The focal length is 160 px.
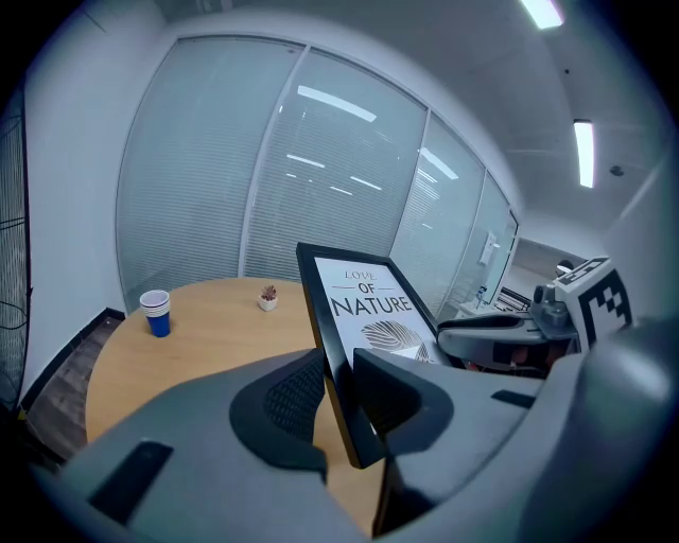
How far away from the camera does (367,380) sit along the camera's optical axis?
0.272 feet

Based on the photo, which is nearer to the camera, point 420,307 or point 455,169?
point 420,307

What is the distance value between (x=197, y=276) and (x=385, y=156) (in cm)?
160.4

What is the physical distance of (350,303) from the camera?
0.142m

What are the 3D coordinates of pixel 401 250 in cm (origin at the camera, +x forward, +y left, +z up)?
(135.3, -54.8, 18.9)

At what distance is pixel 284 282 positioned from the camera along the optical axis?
32.88 inches

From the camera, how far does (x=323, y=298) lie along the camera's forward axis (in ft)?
0.435

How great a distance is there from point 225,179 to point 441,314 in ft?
8.671

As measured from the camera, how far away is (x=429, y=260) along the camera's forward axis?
1.506 m

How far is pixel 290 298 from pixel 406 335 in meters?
0.620

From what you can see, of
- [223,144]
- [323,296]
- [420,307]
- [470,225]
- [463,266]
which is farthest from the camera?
[463,266]

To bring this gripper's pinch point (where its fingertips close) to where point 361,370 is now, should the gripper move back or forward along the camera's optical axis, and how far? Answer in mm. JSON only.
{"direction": "back", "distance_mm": 19}

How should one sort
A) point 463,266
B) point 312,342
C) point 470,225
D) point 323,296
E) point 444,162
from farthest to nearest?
point 463,266
point 470,225
point 444,162
point 312,342
point 323,296

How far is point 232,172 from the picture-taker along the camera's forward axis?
76.5 cm

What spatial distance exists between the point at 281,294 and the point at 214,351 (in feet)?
1.326

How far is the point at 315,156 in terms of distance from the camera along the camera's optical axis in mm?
894

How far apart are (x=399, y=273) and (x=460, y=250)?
2.009 meters

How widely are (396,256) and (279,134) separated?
4.152ft

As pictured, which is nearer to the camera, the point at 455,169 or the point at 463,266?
the point at 455,169

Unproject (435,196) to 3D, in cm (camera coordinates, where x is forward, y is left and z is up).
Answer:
(127.9, -89.4, 70.5)

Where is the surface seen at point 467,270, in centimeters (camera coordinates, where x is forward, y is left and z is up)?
(182.3, -172.4, 1.6)

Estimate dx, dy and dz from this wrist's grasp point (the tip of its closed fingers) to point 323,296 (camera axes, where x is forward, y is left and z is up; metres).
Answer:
(0.024, 0.022, 0.033)

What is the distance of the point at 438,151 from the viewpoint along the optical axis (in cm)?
113.0

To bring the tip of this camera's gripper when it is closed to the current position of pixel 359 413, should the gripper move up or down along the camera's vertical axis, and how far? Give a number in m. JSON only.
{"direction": "down", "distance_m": 0.043}

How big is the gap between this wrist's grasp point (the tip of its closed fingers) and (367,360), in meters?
0.025

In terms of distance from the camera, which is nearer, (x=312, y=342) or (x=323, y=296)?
(x=323, y=296)

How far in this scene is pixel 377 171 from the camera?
3.437ft
